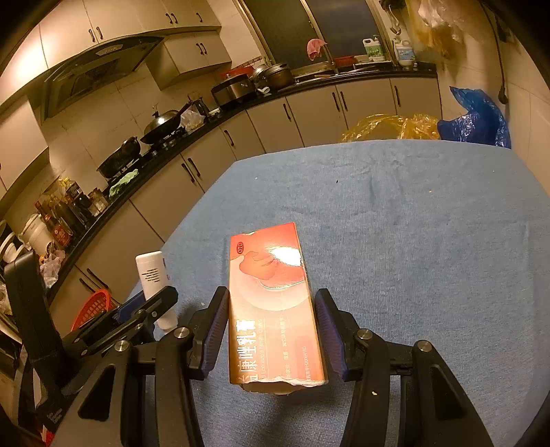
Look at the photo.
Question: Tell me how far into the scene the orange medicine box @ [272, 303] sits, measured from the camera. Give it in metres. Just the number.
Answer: 0.107

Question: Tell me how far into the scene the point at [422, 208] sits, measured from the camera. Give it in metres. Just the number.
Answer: 0.201

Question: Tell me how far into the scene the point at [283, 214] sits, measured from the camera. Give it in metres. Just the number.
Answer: 0.290

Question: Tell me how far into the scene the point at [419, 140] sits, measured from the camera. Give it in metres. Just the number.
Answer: 0.302

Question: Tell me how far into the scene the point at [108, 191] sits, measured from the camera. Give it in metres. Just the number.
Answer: 0.855

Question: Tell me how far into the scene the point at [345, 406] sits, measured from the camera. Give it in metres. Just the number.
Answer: 0.107

